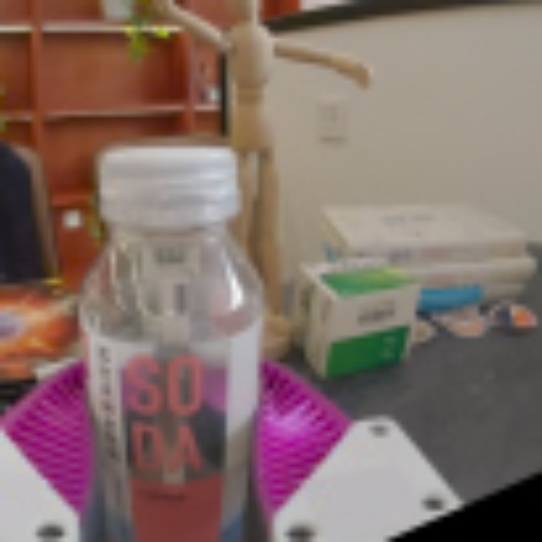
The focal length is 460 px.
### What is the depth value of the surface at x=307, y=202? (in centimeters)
112.5cm.

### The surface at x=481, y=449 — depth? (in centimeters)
27.0cm.

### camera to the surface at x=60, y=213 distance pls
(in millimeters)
1955mm.

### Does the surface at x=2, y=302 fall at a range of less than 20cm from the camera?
No.

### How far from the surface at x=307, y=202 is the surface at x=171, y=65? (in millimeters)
1596mm.

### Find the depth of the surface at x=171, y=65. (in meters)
2.263m.

